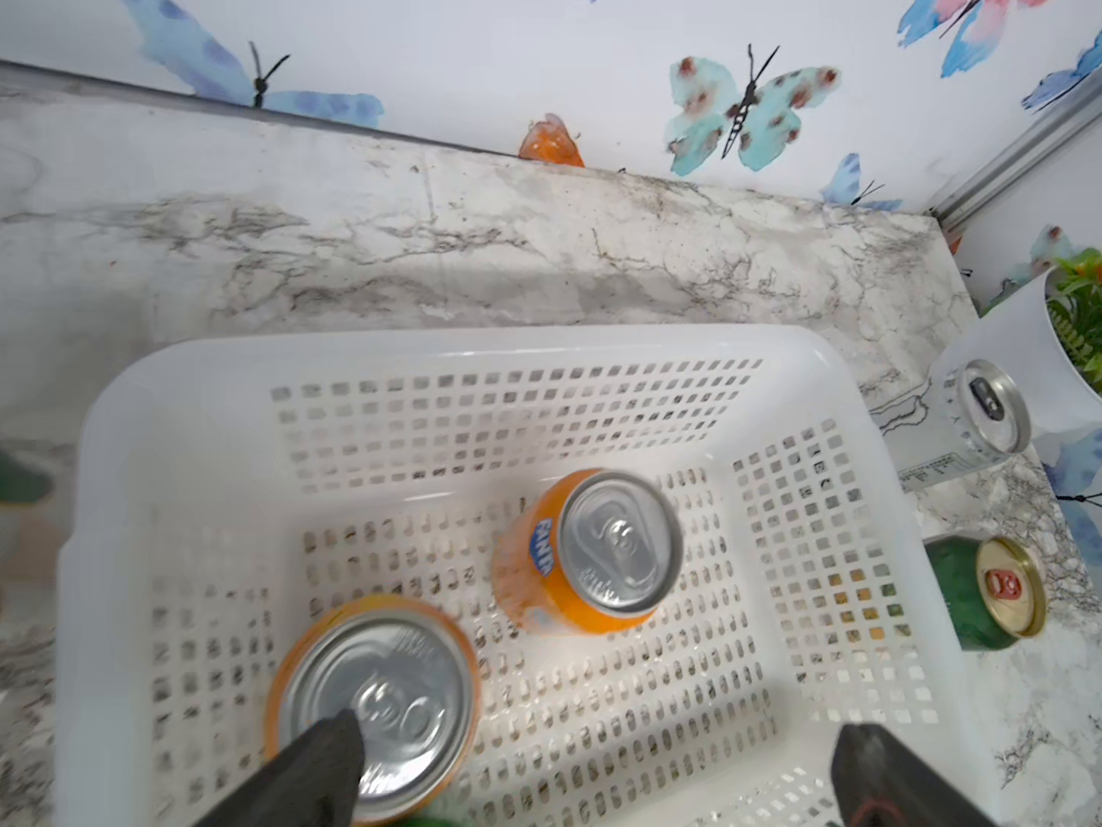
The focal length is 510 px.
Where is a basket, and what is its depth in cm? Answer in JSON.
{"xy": [303, 471], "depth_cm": 23.5}
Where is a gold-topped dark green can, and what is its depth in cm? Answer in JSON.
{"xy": [989, 575], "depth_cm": 28.5}
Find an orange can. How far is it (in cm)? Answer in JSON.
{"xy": [591, 553], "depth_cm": 19.3}
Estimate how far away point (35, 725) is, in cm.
20.6
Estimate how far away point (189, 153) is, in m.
0.303
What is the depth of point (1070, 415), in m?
0.388
